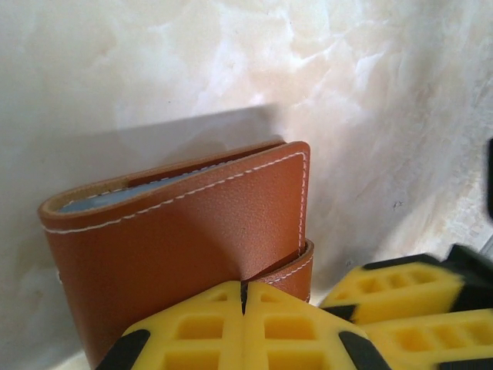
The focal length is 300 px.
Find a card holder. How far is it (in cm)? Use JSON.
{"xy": [144, 240], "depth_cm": 6.8}
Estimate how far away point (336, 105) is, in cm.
12.3
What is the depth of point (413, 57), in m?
0.152
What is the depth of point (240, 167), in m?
0.080
